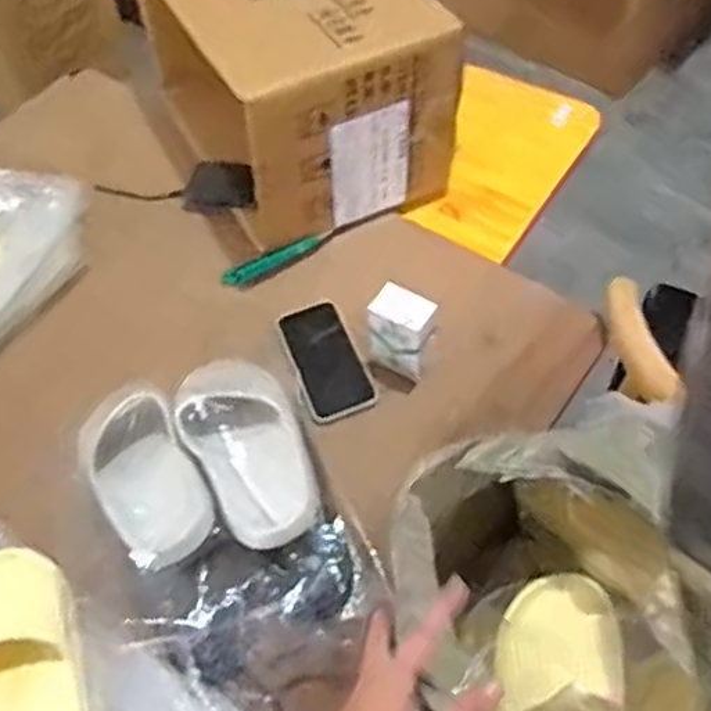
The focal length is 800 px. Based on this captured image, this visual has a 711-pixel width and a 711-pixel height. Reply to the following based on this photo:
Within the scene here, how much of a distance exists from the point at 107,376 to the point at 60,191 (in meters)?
0.249

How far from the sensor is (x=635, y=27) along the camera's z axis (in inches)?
77.89

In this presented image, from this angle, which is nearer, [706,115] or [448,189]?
[448,189]

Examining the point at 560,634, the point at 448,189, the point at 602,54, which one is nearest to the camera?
the point at 560,634

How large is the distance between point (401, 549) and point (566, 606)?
0.632 ft

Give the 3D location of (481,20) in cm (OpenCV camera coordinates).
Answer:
(33.2, -87.9, 209.5)

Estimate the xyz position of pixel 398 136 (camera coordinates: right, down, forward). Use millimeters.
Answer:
(53, -265, 969)

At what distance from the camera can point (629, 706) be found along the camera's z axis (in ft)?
2.036

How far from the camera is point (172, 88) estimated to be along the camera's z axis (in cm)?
121.4

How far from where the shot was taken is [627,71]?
2.041m

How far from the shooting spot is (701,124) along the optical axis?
2.015 metres

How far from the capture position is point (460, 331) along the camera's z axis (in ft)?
3.096

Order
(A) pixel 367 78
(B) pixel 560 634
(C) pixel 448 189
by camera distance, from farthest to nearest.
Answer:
(C) pixel 448 189, (A) pixel 367 78, (B) pixel 560 634

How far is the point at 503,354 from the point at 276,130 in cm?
36.1

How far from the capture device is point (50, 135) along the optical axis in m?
1.214

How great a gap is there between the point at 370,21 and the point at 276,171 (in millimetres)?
206

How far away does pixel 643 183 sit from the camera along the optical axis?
2102mm

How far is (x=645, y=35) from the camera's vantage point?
1999mm

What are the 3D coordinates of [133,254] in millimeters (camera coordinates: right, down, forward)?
(-292, -133, 1063)

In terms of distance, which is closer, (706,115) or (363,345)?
(363,345)

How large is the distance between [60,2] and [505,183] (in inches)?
54.67

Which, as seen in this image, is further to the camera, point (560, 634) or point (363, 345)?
point (363, 345)

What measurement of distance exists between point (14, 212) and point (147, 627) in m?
0.603
